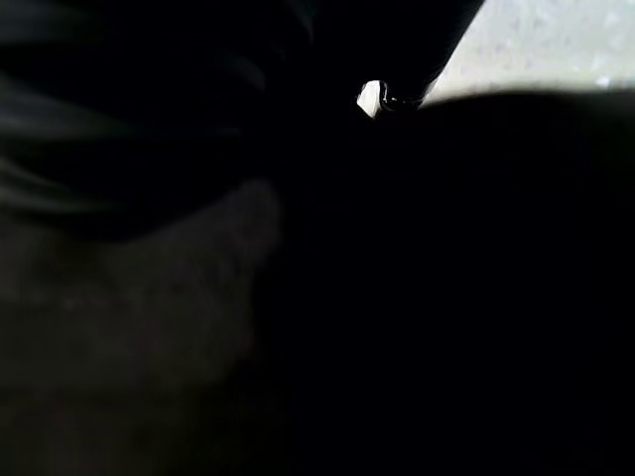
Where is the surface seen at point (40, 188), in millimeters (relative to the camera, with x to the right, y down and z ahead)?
(-53, -13, 63)

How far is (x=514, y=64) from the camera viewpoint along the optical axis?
0.17 meters

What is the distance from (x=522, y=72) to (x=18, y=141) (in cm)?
21.5

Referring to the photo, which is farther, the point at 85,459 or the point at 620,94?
the point at 620,94

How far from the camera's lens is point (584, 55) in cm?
15.4

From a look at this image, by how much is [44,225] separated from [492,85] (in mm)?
209

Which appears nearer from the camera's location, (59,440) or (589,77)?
(59,440)

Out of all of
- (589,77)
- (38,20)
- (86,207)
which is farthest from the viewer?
(589,77)

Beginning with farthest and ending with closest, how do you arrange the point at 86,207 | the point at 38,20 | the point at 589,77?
the point at 589,77, the point at 86,207, the point at 38,20

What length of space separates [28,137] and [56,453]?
5.5 cm

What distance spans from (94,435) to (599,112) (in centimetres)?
13.7

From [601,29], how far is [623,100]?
4.56 inches

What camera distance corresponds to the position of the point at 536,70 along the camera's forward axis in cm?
16.3

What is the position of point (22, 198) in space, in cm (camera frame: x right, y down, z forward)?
(-5.5, -1.0, 6.1)

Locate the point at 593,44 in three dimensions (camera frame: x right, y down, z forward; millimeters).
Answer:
(146, -103, 151)

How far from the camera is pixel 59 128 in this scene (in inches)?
2.16

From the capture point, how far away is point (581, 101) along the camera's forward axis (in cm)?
8.4

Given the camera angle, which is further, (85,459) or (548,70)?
(548,70)

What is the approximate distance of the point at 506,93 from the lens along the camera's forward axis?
91 millimetres

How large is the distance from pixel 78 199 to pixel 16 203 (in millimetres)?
10

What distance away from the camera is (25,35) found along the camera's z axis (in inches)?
1.69

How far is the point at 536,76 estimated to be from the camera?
0.16 m

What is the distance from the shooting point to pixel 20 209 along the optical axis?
0.06 m
